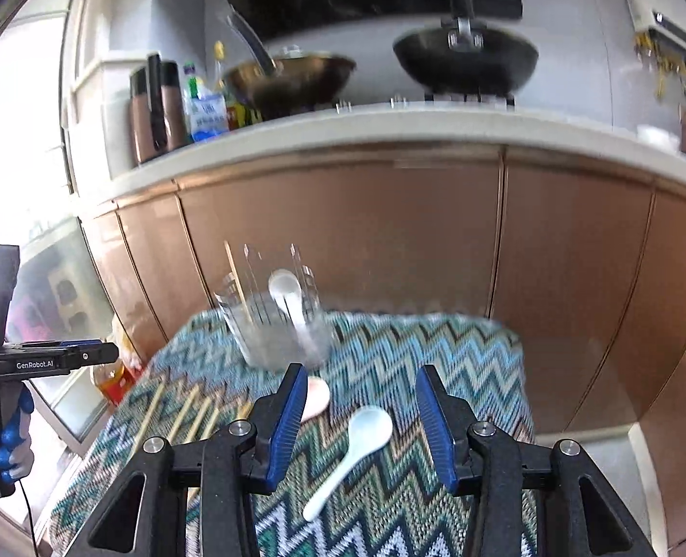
Find the depth of the spot at x=442, y=257.
About 43.8 centimeters
The spot at x=397, y=452 and the spot at x=202, y=375: which is further from the camera?
The spot at x=202, y=375
Between the spot at x=342, y=350 and the spot at x=582, y=380, how far is it?
About 53.7 centimeters
Is the spot at x=199, y=219 nearer than 21 centimeters to the camera or not? Write 1 for yes and 0 for no.
0
Checking: how far is the spot at x=442, y=257 from the spot at x=202, y=375?
About 42.3 centimeters
How far into the scene is the spot at x=350, y=247, counting from the camera?
About 47.1 centimeters
For this image, determine the depth of the spot at x=582, y=380.
About 47.0 centimeters
What's the range from the camera to the spot at x=342, y=350?
About 44.6 centimeters
